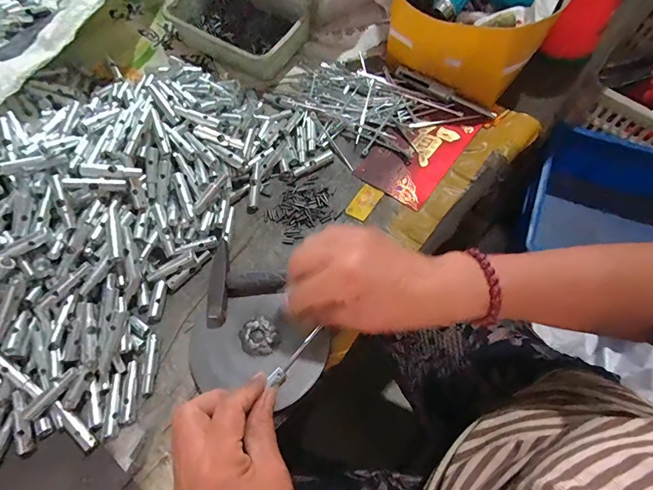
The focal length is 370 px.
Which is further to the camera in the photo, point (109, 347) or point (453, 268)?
point (109, 347)

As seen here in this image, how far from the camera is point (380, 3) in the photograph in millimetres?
543

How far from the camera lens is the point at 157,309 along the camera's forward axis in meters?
0.364

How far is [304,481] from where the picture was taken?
1.495 feet

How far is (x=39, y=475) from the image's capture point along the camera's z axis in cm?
32.0

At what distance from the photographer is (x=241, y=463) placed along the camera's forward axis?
25.7 cm

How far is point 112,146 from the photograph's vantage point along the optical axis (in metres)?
0.375

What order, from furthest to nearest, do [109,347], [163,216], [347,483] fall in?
[347,483], [163,216], [109,347]

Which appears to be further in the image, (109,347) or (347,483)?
(347,483)

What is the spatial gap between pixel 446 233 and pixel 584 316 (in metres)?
0.143

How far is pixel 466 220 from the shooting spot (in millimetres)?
851

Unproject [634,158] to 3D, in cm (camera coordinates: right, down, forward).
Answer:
(66.9, -18.7, 79.3)

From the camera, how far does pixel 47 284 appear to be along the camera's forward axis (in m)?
0.346

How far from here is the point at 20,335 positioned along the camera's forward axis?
33.0 centimetres

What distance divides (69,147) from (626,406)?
2.032ft

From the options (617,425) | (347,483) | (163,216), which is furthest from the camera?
(347,483)

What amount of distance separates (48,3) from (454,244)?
0.854m

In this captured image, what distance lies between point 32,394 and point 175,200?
20.8cm

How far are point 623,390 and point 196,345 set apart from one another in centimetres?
46.6

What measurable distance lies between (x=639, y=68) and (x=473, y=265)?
1.156 m

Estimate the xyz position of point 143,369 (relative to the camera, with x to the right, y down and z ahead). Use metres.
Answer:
(-0.164, 0.112, 0.342)

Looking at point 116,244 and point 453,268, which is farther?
point 116,244

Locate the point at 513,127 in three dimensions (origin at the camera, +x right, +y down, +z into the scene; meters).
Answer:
(0.225, -0.141, 0.442)
